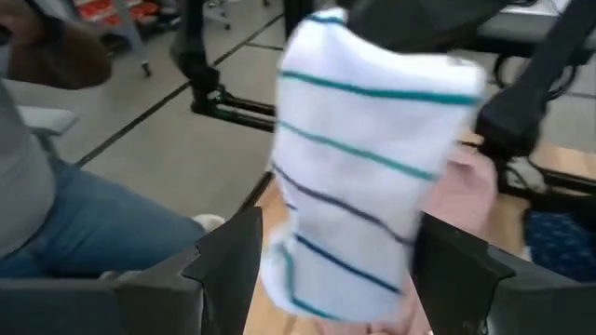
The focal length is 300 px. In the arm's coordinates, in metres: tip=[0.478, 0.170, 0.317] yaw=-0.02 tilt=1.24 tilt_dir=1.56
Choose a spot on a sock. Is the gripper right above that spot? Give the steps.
Sock: pixel (368, 163)
Where the gripper would land: (329, 220)
Error right in the picture: about 0.010 m
Error up in the picture: about -0.001 m
Picture right, in the arm's axes = (cos(yaw), sin(yaw)) = (cos(-0.02), sin(-0.02)) = (1.000, -0.020)
Picture up, in the arm's axes = (-sin(yaw), cos(yaw)) = (0.020, 1.000)
Move = error right * picture right + error up * picture up = 0.010 * (1.000, -0.020) + (-0.001) * (0.020, 1.000) = (0.010, -0.001) m
Goal = tip + move = (0.478, 0.170) + (0.010, -0.001) = (0.488, 0.169) m
Length of the move = sqrt(0.010^2 + (-0.001)^2) = 0.010 m
Lined up (within 0.02 m)? 0.010 < 0.02, so yes
